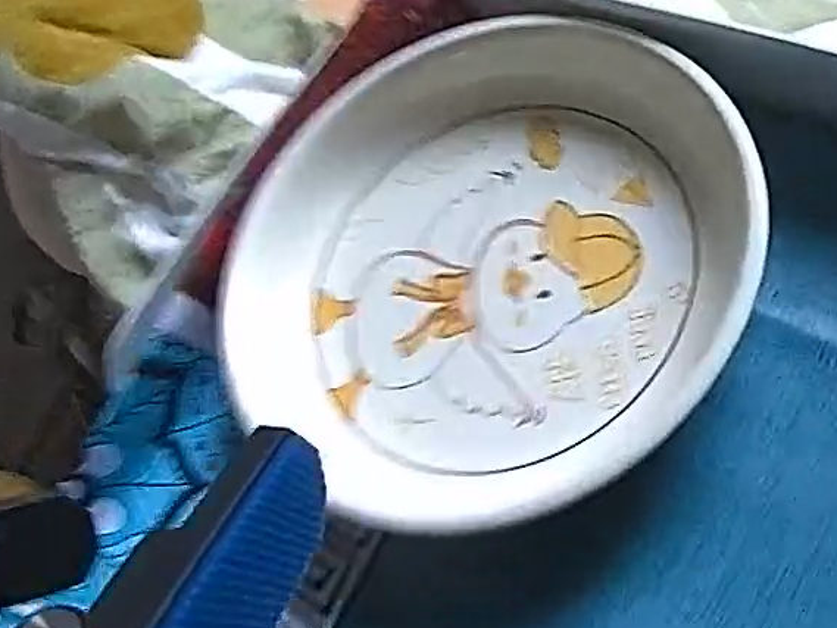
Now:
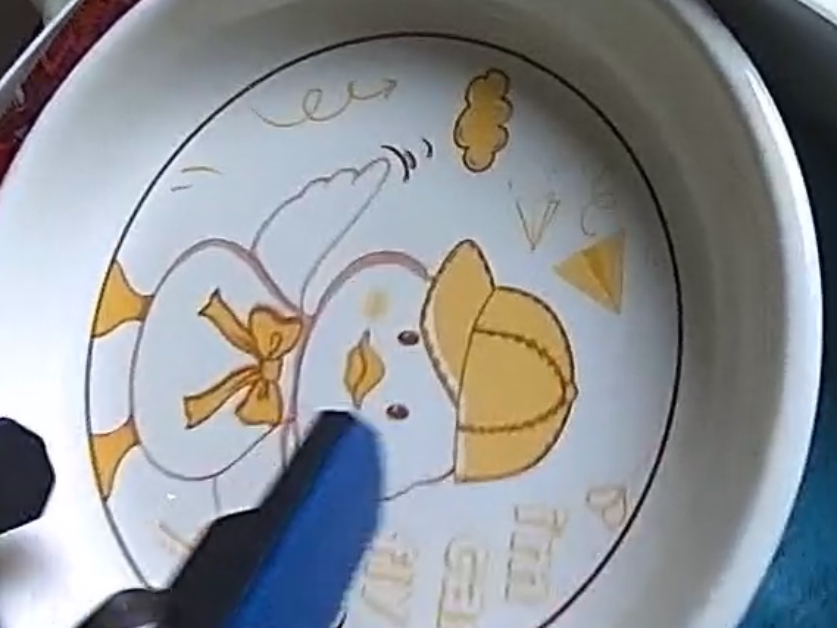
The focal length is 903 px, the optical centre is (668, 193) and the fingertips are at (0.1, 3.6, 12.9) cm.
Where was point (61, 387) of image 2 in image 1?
[301, 372]
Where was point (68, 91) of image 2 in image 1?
[269, 186]
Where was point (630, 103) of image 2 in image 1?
[631, 105]
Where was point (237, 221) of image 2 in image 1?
[403, 238]
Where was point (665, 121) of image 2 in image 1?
[654, 104]
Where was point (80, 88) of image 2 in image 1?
[277, 183]
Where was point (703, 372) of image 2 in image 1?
[705, 217]
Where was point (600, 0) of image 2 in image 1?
[603, 57]
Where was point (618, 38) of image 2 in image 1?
[619, 74]
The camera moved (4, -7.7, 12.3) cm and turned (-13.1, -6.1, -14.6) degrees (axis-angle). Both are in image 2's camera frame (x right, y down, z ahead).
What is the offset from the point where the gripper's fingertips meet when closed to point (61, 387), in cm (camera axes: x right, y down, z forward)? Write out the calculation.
Same point in image 1: (301, 372)
Lens distortion: too large to triangulate
Estimated depth: about 16.0 cm
Right of the camera: about -13.2 cm
Down from the camera: about 4.2 cm
Offset = (right, down, depth) - fingertips = (-13.2, 4.2, 16.0) - (0.1, 3.6, 12.9) = (-13.3, 0.6, 3.1) cm
Between the fingers? no
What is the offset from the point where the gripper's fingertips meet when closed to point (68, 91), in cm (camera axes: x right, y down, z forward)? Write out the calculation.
Same point in image 1: (269, 186)
Lens distortion: too large to triangulate
Estimated depth: about 16.7 cm
Right of the camera: about -13.3 cm
Down from the camera: about -2.2 cm
Offset = (right, down, depth) - fingertips = (-13.3, -2.2, 16.7) - (0.1, 3.6, 12.9) = (-13.4, -5.8, 3.8) cm
Between the fingers? no
